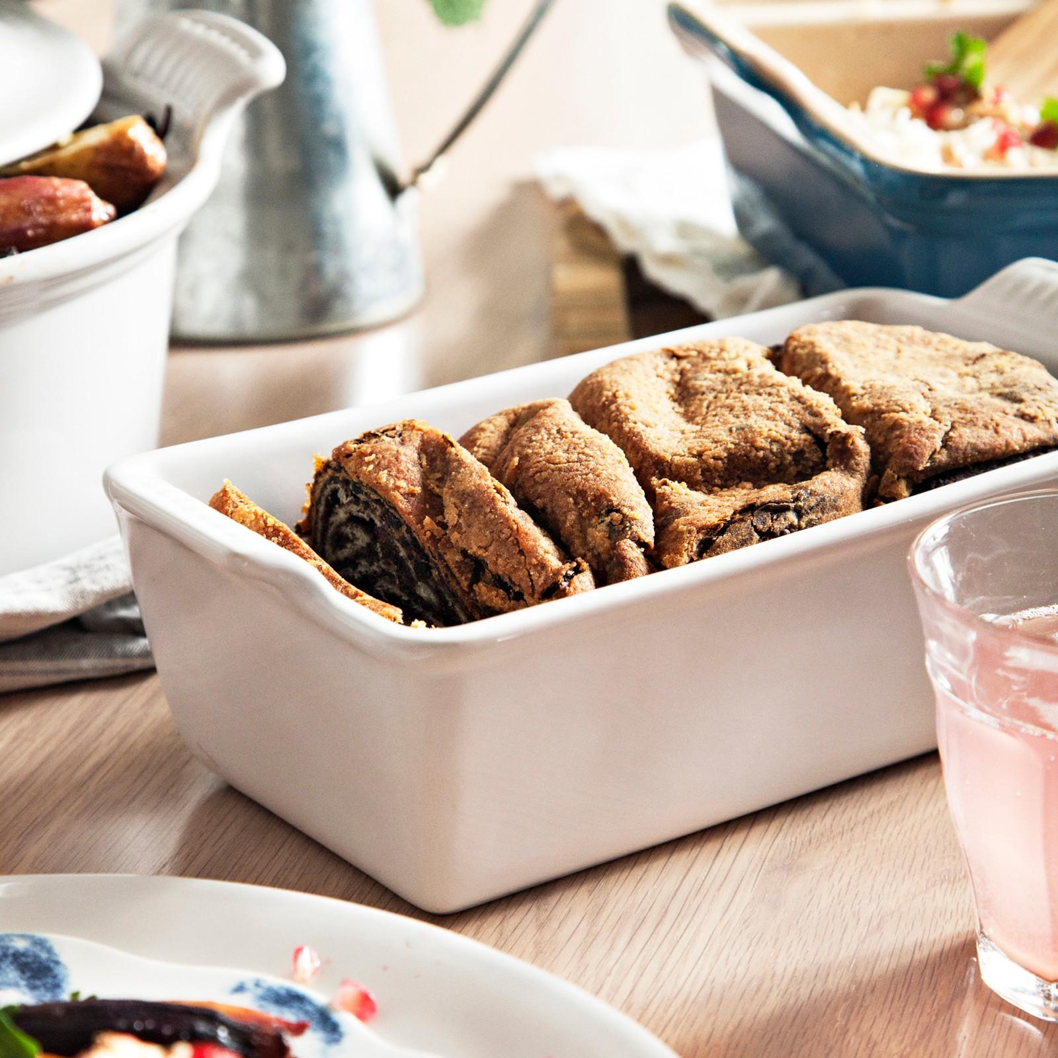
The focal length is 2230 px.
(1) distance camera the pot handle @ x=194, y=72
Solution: approx. 0.933m
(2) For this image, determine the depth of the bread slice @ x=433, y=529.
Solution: approx. 0.689m
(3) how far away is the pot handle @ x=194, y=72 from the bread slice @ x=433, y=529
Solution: approx. 0.329m
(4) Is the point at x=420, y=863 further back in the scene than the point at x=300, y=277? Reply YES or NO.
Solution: NO
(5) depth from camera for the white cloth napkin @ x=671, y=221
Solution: approx. 1.198m
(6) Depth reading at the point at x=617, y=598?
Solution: approx. 0.632m
